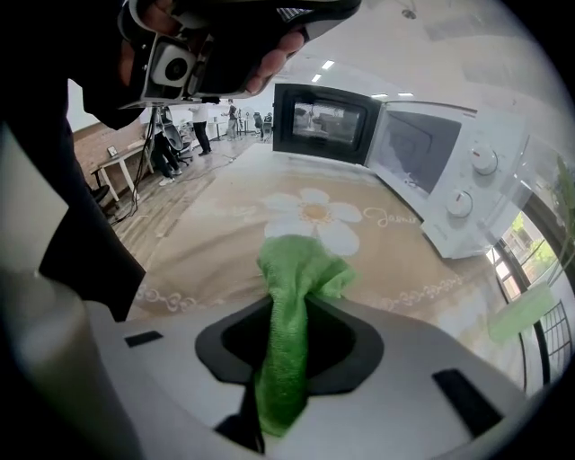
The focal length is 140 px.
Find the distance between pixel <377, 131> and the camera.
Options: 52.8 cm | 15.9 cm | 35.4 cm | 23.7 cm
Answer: 35.4 cm
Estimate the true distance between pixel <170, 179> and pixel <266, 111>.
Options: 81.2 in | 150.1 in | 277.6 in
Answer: 150.1 in
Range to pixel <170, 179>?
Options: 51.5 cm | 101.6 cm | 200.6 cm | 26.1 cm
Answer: 200.6 cm
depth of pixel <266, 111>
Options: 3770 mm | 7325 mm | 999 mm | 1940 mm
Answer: 3770 mm
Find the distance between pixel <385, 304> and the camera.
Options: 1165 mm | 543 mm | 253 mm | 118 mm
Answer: 118 mm
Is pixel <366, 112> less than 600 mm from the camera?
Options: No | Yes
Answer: Yes
